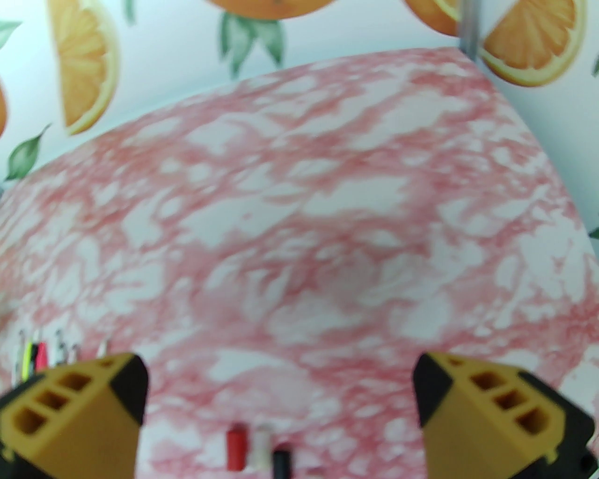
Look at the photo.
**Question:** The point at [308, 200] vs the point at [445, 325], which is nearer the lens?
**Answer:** the point at [445, 325]

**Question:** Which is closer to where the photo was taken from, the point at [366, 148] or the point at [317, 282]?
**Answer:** the point at [317, 282]

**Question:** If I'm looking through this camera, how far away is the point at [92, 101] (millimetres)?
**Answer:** 474 mm

